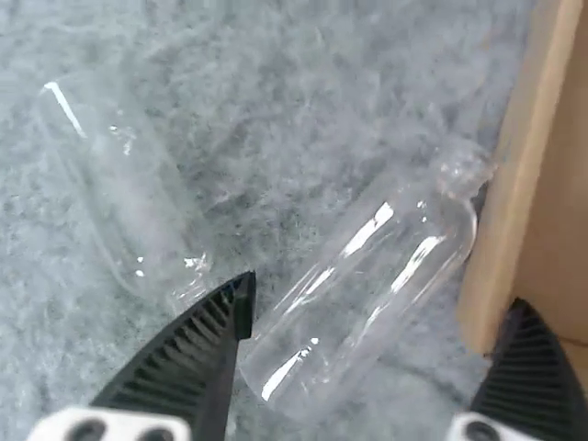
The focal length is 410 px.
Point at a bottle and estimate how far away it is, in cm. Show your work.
Pixel: (405, 236)
Edges: (267, 404), (479, 146)
Apparent size = sqrt((479 - 267)^2 + (404 - 146)^2) = 334 px
Actual size ≈ 13.6 cm
Distance = focal length * actual size / apparent size = 410 * 13.6 / 334 = 16.7 cm
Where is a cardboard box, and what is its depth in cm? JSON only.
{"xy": [529, 256], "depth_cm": 15.2}
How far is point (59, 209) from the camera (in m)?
0.21
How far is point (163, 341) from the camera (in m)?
0.10
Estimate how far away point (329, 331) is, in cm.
17.1
